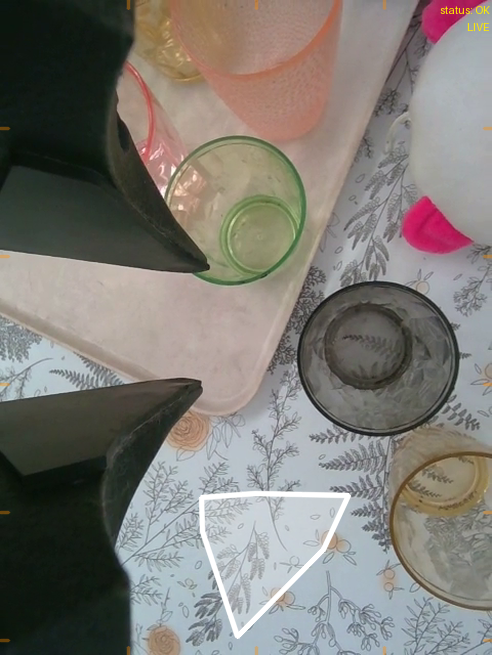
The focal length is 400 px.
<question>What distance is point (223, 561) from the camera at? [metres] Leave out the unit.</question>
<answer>0.295</answer>
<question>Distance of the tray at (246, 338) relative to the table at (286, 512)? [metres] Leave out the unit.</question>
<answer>0.126</answer>
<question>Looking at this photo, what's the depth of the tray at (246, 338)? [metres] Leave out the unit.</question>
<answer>0.280</answer>
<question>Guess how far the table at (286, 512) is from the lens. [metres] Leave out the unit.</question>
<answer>0.282</answer>
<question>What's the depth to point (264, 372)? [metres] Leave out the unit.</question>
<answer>0.272</answer>
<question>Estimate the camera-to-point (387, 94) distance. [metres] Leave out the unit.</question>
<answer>0.255</answer>
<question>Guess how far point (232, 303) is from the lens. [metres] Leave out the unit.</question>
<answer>0.281</answer>
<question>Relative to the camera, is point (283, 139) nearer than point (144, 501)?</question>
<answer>yes</answer>
